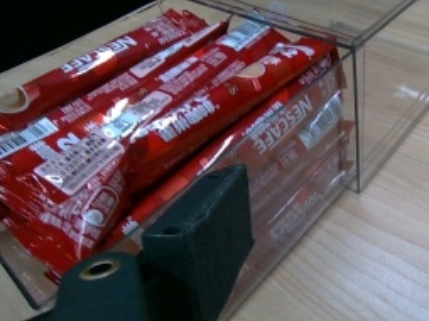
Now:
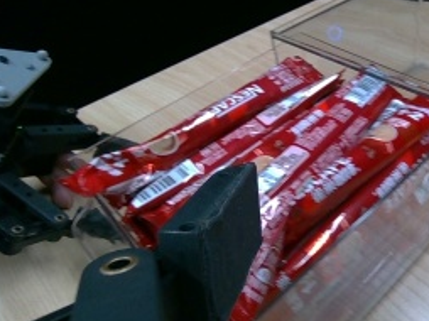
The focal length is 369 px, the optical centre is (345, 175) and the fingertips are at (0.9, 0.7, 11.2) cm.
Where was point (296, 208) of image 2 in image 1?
[138, 147]
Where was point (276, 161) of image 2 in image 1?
[133, 107]
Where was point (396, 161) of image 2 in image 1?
[268, 100]
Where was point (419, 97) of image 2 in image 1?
[303, 38]
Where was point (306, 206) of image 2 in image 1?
[152, 145]
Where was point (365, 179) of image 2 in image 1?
[233, 120]
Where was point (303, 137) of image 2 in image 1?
[169, 83]
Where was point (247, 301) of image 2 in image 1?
[76, 247]
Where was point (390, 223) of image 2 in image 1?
[272, 168]
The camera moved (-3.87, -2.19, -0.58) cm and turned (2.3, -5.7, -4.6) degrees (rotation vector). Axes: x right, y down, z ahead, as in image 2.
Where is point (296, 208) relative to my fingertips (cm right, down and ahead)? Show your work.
In image 1: (138, 147)
Lens distortion: small
Corrected for the turn = (138, 147) rotated by (-2.3, 5.7, 4.6) degrees = (186, 149)
Parallax in x = 186 - 296 = -110 px
Pixels from centre = 186 - 345 = -159 px
Depth = (focal length · move right - pixels from centre · move ahead) / parallax = (369 · (-3.87) - (-159) · (-0.58)) / (-110) = (-1428.03 - 92.22) / (-110) = -1520.25 / (-110) = 13.8 cm
Right of the camera = (x - centre x) · depth / focal length = (296 - 345) · 13.8 / 369 = -1.8 cm
Down from the camera = (y - centre y) · depth / focal length = (208 - 175) · 13.8 / 369 = 1.2 cm
From the fingertips = (right, down, depth) - fingertips = (-1.8, 1.2, 13.8) - (0.9, 0.7, 11.2) = (-2.7, 0.5, 2.6) cm
Between the fingers? no
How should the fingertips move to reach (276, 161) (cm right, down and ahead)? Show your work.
In image 1: (133, 107)
Lens distortion: small
Corrected for the turn = (133, 107) rotated by (-2.3, 5.7, 4.6) degrees = (186, 111)
Parallax in x = 186 - 276 = -90 px
Pixels from centre = 186 - 345 = -159 px
Depth = (focal length · move right - pixels from centre · move ahead) / parallax = (369 · (-3.87) - (-159) · (-0.58)) / (-90) = (-1428.03 - 92.22) / (-90) = -1520.25 / (-90) = 16.9 cm
Right of the camera = (x - centre x) · depth / focal length = (276 - 345) · 16.9 / 369 = -3.2 cm
Down from the camera = (y - centre y) · depth / focal length = (161 - 175) · 16.9 / 369 = -0.6 cm
From the fingertips = (right, down, depth) - fingertips = (-3.2, -0.6, 16.9) - (0.9, 0.7, 11.2) = (-4.1, -1.3, 5.7) cm
Between the fingers? no
